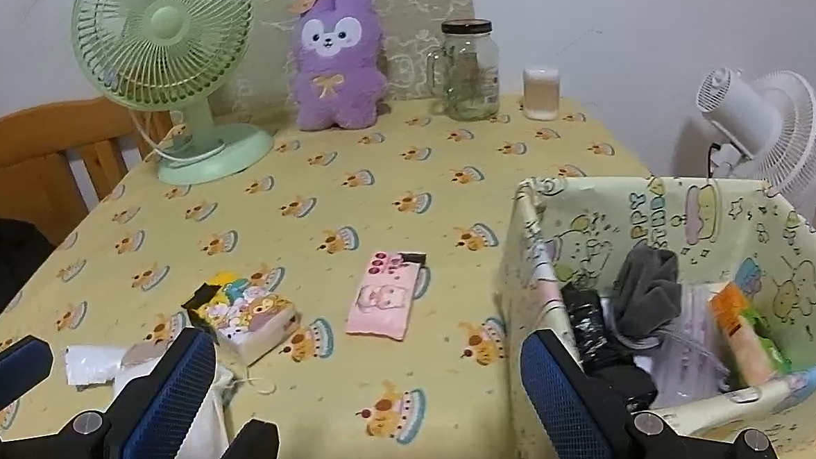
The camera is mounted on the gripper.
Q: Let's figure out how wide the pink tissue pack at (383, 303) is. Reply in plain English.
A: roughly 3.9 centimeters
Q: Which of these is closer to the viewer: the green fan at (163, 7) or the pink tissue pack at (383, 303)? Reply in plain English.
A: That would be the pink tissue pack.
